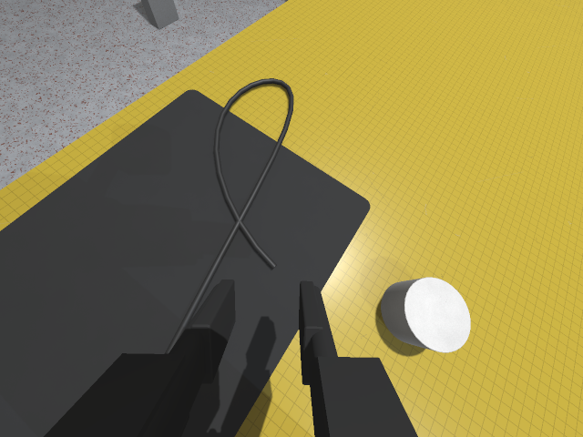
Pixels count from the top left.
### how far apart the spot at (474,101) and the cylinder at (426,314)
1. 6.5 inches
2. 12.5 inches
2

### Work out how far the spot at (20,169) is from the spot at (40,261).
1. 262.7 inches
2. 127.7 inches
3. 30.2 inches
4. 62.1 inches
4

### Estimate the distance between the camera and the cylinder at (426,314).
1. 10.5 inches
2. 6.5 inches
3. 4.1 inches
2

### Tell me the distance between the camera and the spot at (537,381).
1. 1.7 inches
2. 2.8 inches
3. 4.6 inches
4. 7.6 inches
4

